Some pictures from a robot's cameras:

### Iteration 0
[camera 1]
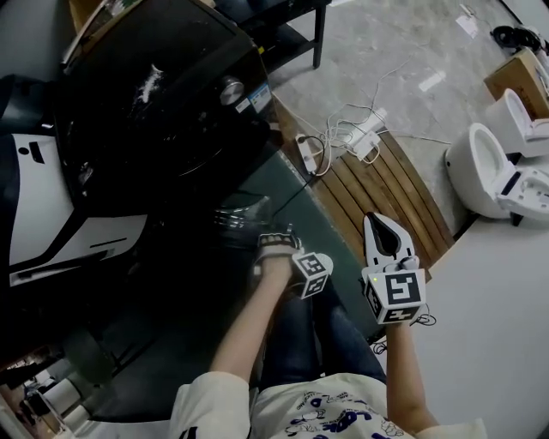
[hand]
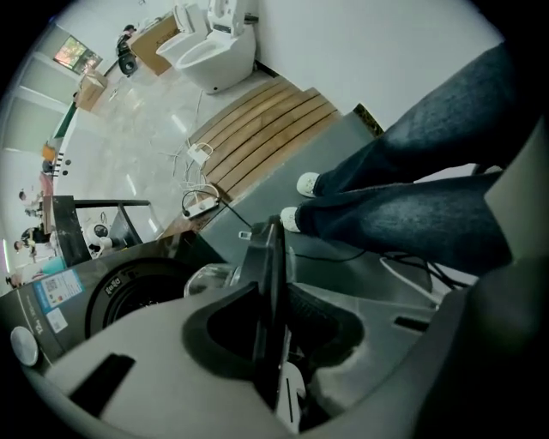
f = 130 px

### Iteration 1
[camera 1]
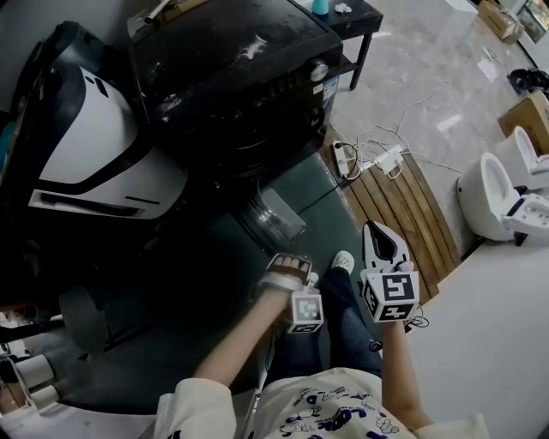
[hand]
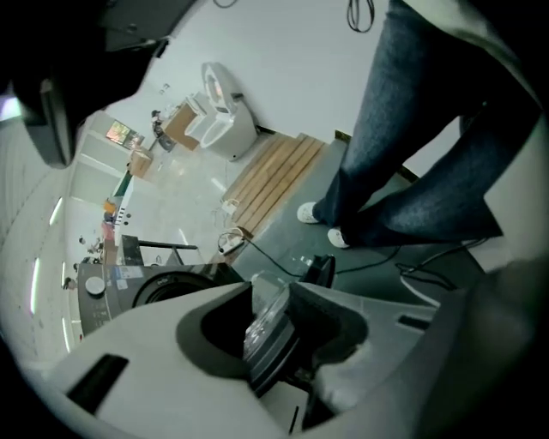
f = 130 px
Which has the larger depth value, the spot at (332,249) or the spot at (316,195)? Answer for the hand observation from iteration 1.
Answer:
The spot at (316,195).
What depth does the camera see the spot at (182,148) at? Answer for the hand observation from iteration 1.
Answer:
2238mm.
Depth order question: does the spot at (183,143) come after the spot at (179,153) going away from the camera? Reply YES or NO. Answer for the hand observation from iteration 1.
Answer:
NO.
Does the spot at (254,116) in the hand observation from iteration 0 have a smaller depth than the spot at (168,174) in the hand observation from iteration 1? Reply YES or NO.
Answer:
YES.
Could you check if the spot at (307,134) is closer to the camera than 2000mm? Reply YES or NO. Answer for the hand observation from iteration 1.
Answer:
YES.
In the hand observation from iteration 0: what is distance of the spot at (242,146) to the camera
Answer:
726mm.
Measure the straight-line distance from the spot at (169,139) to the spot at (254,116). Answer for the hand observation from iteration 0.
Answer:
815mm.
